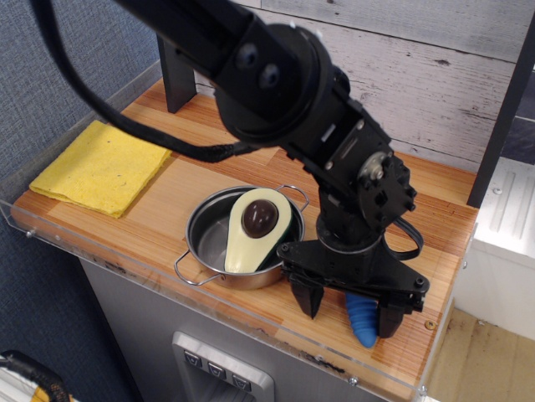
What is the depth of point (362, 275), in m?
0.320
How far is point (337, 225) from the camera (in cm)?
29.1
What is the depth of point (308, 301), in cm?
37.0
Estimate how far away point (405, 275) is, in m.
0.328
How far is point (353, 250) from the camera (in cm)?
29.2
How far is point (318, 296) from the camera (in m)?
0.387
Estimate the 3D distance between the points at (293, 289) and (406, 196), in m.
0.123
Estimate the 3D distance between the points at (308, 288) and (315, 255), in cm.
2.5
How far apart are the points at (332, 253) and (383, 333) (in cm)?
10.1
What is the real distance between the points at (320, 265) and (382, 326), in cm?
6.3
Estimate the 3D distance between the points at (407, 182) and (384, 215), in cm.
2.6
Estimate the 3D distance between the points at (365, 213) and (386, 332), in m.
0.135
